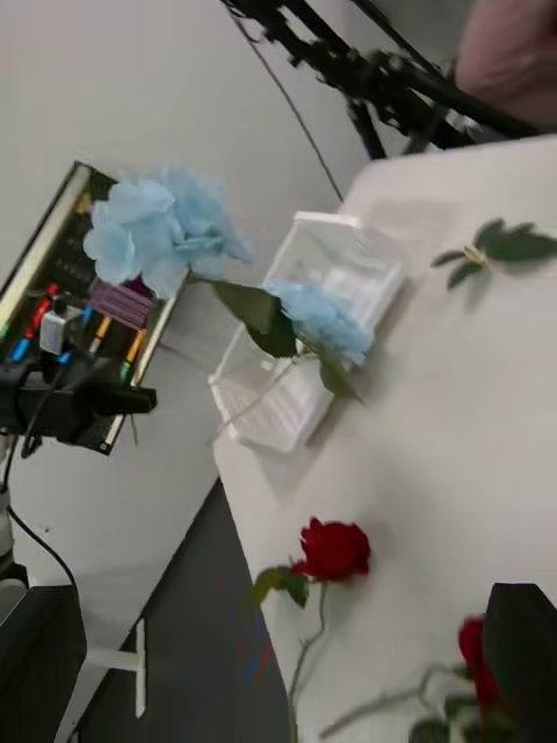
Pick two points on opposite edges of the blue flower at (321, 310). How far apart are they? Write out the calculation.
Actual span ~ 7.0 cm
Edge pixels: (305, 338), (331, 295)
Span in pixels = sqrt((331 - 305)**2 + (338 - 295)**2) = 50 px
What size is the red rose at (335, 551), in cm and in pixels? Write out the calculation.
Actual span ~ 7.9 cm
Edge pixels: (302, 547), (369, 557)
Span in pixels = sqrt((369 - 302)**2 + (557 - 547)**2) = 68 px
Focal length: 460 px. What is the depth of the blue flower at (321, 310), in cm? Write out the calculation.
Distance = focal length * actual span / span in pixels = 460 * 7.0 / 50 = 64.4 cm
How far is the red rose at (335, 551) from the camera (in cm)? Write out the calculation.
Distance = focal length * actual span / span in pixels = 460 * 7.9 / 68 = 53.4 cm
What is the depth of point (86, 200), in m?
1.927
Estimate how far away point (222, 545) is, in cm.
259.2
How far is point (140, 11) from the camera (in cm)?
190.7
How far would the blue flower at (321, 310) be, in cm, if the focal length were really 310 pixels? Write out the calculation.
Distance = focal length * actual span / span in pixels = 310 * 7.0 / 50 = 43.4 cm
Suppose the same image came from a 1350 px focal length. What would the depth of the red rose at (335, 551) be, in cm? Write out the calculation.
Distance = focal length * actual span / span in pixels = 1350 * 7.9 / 68 = 156.8 cm
